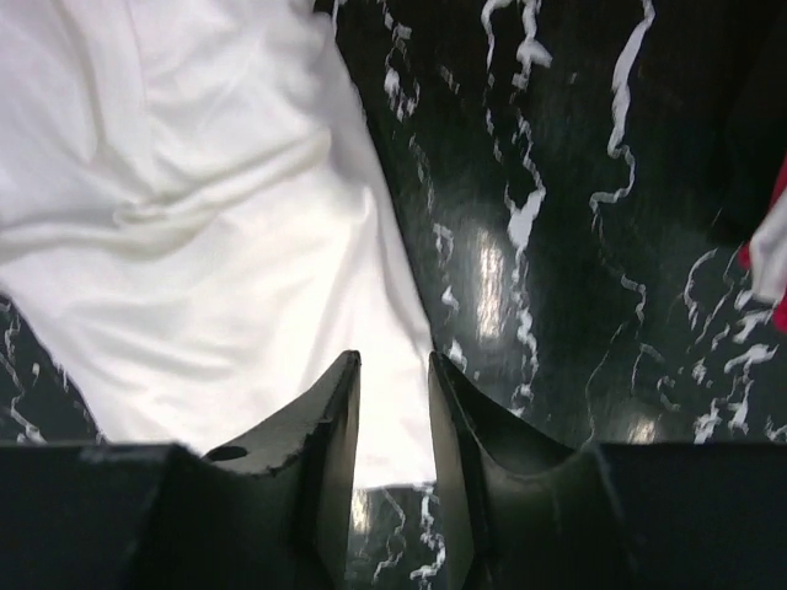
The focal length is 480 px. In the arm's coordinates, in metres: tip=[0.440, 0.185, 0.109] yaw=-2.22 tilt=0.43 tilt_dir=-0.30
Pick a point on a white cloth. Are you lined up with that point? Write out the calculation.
White cloth: at (201, 240)
Going straight down, the gripper lands at: (426, 250)
Gap right in the image ≈ -0.116 m
Gap up in the image ≈ 0.001 m
Image right, in the arm's axes = (cos(yaw), sin(yaw)) = (cos(-2.22), sin(-2.22)) = (-0.605, -0.797)
Image up, in the arm's axes = (-sin(yaw), cos(yaw)) = (0.797, -0.605)
Move = gap right · image right + gap up · image up = -0.116 · (-0.605, -0.797) + 0.001 · (0.797, -0.605) = (0.071, 0.092) m
Goal = tip + move = (0.440, 0.185) + (0.071, 0.092) = (0.511, 0.277) m
Distance to move = √(0.071² + 0.092²) = 0.116 m
Lined up (within 0.02 m)? 0.116 ≥ 0.02, so no
